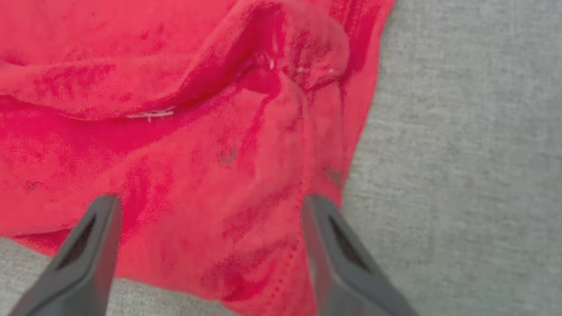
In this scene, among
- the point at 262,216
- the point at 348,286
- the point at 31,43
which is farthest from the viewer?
the point at 31,43

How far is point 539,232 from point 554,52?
64 mm

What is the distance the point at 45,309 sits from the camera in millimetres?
69

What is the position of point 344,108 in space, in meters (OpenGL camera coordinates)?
(0.021, 0.016, -0.160)

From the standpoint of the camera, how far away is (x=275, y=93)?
14.7 cm

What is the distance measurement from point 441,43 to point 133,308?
14.0 cm

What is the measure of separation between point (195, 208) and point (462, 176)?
85mm

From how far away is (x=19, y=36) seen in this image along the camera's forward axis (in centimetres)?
17.5

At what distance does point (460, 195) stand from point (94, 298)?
0.117m

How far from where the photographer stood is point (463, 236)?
148mm

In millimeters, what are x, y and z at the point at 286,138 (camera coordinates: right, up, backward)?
(1, 6, -141)

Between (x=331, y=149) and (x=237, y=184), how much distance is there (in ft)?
0.110

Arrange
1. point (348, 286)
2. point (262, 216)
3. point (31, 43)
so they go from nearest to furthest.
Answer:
point (348, 286)
point (262, 216)
point (31, 43)

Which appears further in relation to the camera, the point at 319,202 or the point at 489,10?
the point at 489,10

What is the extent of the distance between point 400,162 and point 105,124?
10.2cm

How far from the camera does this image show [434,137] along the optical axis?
160mm

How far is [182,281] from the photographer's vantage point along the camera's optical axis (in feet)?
0.443

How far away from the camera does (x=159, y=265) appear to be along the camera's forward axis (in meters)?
0.136

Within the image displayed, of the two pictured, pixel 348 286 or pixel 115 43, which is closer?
pixel 348 286

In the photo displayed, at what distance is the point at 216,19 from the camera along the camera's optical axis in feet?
0.577

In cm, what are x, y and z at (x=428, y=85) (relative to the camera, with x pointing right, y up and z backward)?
(4.9, 2.5, -16.7)

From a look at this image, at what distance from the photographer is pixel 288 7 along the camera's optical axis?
5.67 inches
